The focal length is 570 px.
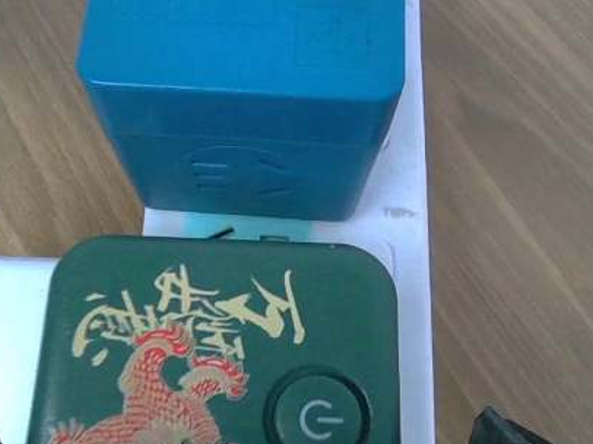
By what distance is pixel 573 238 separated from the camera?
0.642 ft

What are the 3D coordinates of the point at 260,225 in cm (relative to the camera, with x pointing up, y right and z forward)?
(-0.1, -1.0, 15.4)

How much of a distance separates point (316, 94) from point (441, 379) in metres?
0.11

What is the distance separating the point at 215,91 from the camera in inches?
3.96

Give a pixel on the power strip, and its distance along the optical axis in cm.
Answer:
[421,197], 16.0 cm

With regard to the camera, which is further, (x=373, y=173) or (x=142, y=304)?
(x=373, y=173)

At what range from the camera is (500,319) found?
18.3 cm

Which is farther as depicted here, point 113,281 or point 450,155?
point 450,155

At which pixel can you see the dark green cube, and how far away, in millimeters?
(216, 402), 81 millimeters

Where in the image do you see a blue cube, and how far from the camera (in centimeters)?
[238,51], 10.3 centimeters

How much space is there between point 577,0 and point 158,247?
0.21 meters

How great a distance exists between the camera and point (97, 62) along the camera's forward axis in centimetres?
10.0

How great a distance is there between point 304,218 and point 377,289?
0.209 feet

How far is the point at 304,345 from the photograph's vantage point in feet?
0.28

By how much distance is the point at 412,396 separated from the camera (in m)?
0.14

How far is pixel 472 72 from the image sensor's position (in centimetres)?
21.5

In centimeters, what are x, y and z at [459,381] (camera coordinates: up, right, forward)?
(-4.8, 4.9, 17.5)

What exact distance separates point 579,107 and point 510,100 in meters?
0.02

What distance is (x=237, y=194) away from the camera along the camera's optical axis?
140 millimetres

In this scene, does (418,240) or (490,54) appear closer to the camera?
(418,240)
